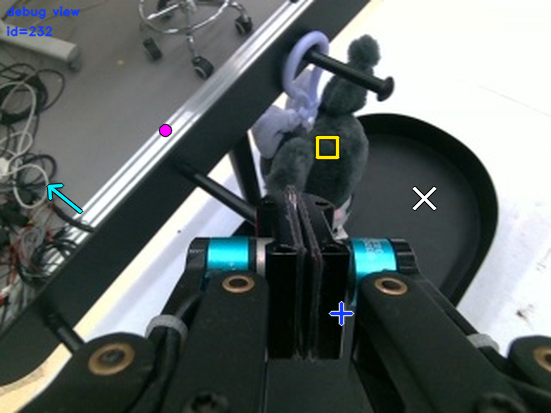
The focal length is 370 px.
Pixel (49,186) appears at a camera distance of 111.0 centimetres.
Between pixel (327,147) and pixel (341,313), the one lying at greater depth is pixel (327,147).
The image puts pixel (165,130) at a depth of 115.7 centimetres.
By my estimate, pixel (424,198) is 31.0 centimetres from the camera.
